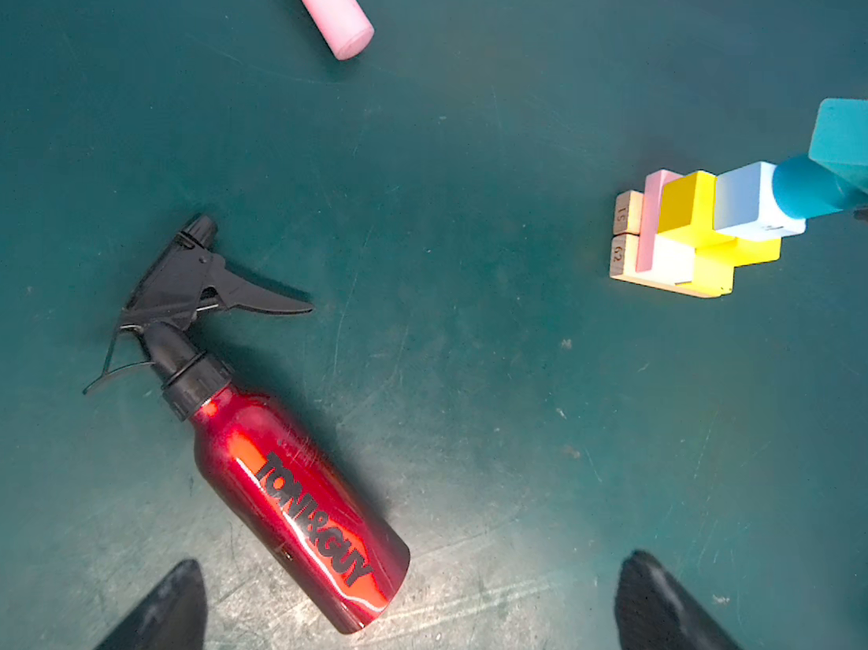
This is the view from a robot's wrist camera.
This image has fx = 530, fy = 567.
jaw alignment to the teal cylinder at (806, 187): Right 19 cm / up 1 cm.
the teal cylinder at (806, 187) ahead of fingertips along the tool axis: 17 cm.
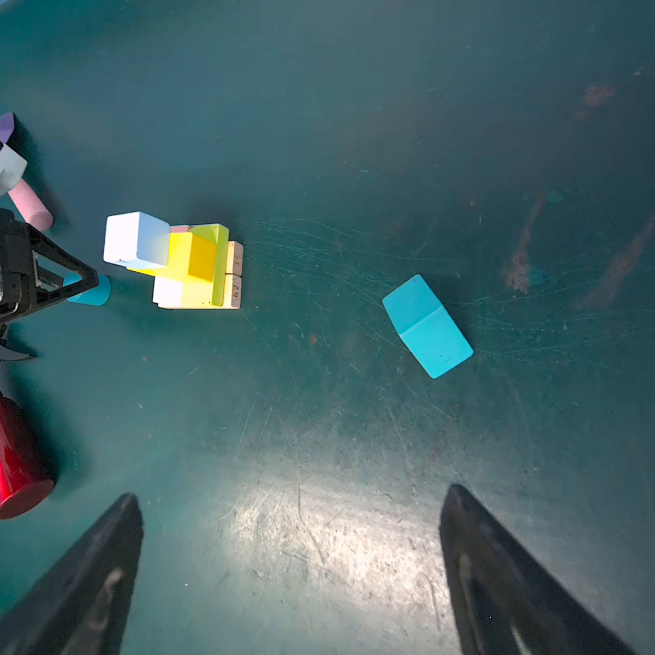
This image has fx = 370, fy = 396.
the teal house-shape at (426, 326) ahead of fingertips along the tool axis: 12 cm.
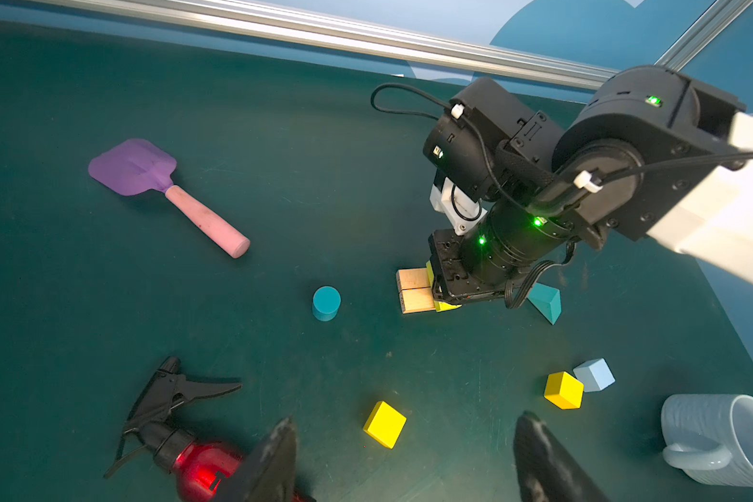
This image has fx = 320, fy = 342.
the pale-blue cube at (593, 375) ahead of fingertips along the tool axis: 24 cm.
